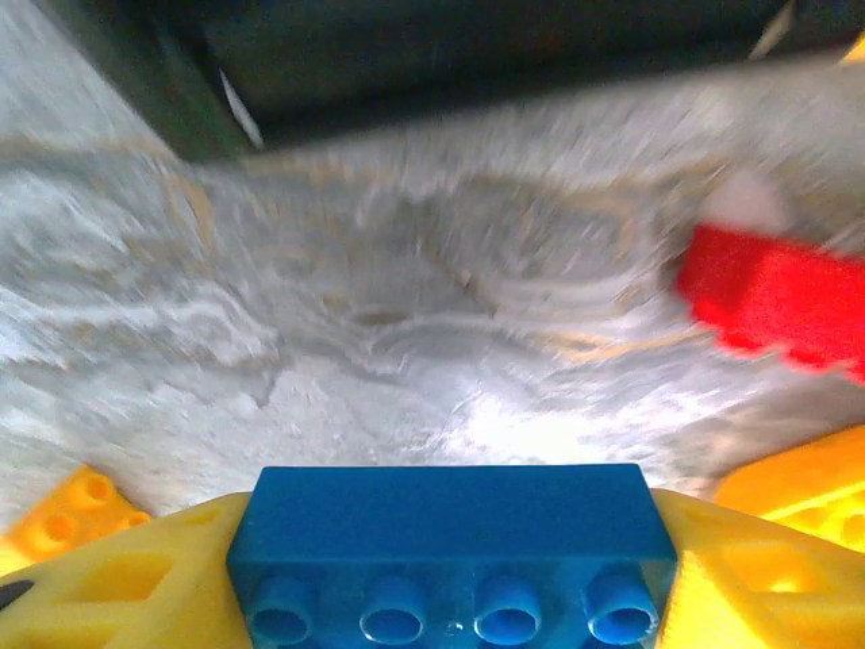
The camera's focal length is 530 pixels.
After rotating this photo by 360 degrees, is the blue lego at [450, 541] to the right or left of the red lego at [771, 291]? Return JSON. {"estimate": "left"}
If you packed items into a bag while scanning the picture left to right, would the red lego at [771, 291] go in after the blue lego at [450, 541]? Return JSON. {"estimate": "yes"}
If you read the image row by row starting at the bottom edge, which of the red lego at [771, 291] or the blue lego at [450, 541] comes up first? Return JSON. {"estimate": "the blue lego"}
